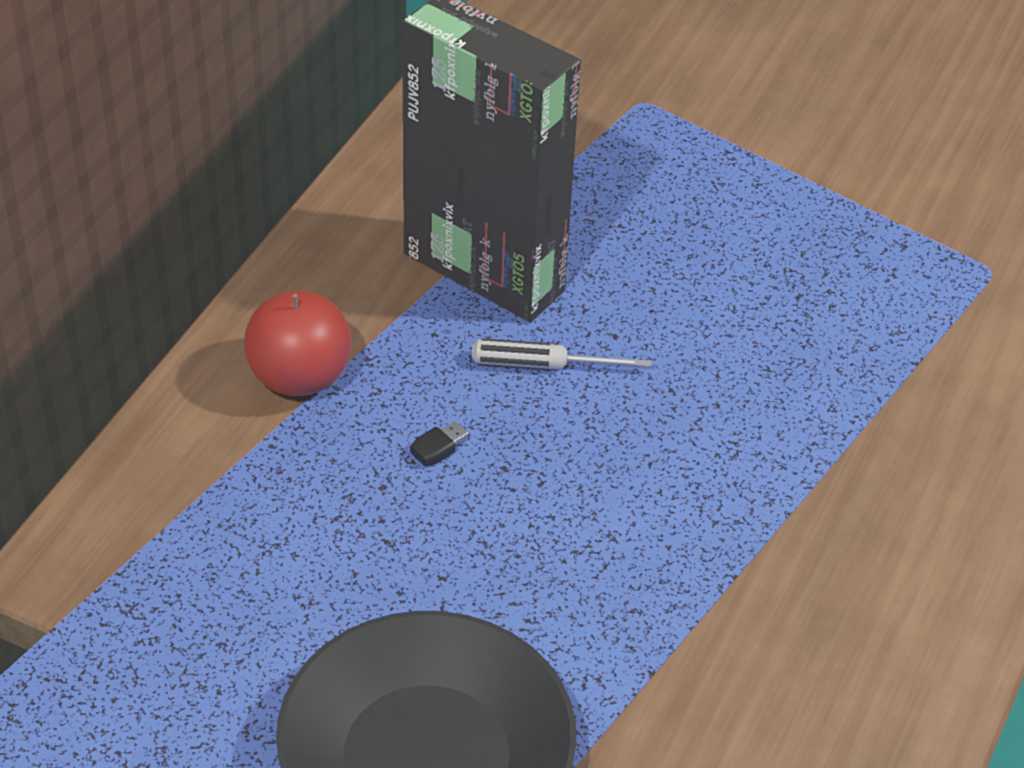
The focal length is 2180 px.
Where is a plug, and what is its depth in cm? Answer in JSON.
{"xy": [438, 443], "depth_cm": 122.1}
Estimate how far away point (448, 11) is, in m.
1.215
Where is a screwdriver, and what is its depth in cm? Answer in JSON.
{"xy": [535, 355], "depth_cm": 126.6}
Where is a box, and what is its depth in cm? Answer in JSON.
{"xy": [488, 154], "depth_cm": 123.1}
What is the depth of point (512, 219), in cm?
125.3
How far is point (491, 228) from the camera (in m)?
1.270
